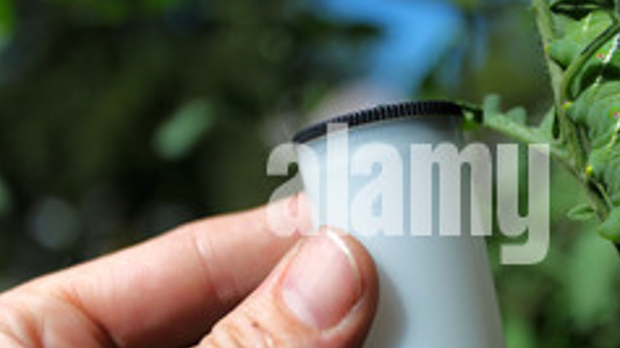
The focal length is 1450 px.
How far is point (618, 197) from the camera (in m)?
0.221
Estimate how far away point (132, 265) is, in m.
0.331
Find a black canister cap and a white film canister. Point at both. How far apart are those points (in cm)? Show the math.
Black canister cap: pixel (383, 116), depth: about 25.7 cm
White film canister: pixel (412, 249), depth: about 26.4 cm
Gap in the image plane: about 2.4 cm
Depth gap = 26.4 - 25.7 = 0.7 cm
Straight-line distance = sqrt(gap in the image plane^2 + depth gap^2) = sqrt(2.4^2 + 0.7^2) = 2.5 cm
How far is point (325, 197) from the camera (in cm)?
26.8
